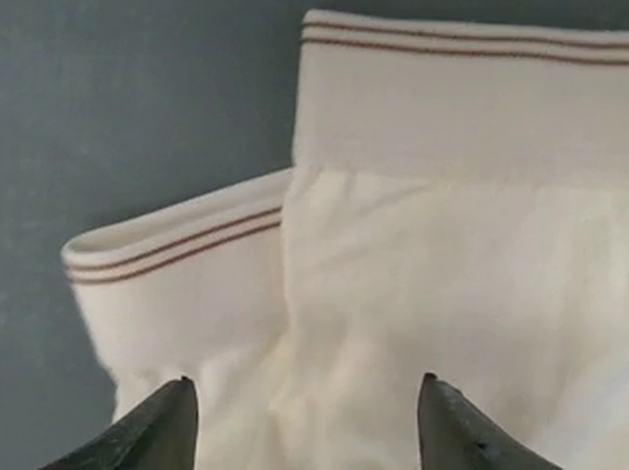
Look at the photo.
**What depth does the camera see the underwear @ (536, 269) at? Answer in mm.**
185 mm or so.

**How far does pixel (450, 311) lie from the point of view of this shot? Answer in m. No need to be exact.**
Roughly 0.19 m.

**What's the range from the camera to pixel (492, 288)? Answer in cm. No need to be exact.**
Somewhere near 19 cm.

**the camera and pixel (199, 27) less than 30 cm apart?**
yep

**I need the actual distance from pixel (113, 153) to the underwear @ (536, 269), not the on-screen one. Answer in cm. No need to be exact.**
It's about 11 cm.

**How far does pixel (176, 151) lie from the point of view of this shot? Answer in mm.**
It's roughly 181 mm from the lens.

